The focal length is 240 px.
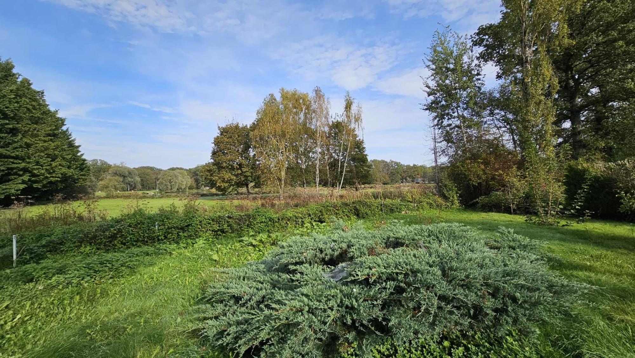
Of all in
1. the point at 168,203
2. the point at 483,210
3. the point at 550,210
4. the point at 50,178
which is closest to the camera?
the point at 550,210

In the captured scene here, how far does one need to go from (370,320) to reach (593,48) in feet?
56.7

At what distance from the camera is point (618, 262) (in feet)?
11.0

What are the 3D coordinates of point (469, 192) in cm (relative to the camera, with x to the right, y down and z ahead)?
(694, 60, 1104)

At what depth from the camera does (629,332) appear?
64.4 inches

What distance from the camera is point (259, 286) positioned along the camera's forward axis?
2.26m

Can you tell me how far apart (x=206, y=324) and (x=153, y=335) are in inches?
19.0

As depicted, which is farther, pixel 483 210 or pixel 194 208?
pixel 483 210

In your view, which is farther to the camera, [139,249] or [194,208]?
[194,208]

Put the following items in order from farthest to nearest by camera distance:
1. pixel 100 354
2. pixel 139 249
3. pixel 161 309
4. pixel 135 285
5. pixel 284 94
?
pixel 284 94 > pixel 139 249 > pixel 135 285 > pixel 161 309 > pixel 100 354

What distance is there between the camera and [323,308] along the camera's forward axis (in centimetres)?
176

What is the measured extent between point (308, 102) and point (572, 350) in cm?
1584

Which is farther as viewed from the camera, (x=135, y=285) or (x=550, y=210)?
(x=550, y=210)

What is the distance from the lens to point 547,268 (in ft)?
9.26

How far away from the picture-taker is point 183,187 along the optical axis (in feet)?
144

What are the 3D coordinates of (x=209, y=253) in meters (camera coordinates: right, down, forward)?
(-2.11, 1.45, 4.71)

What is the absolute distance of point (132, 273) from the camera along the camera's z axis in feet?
12.7

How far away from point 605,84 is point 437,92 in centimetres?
740

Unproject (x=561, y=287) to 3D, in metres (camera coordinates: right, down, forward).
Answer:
(1.91, 0.85, 1.89)

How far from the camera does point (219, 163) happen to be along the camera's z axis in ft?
73.4

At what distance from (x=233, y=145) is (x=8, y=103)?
1498 centimetres

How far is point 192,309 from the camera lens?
2.46m

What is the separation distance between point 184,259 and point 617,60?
740 inches
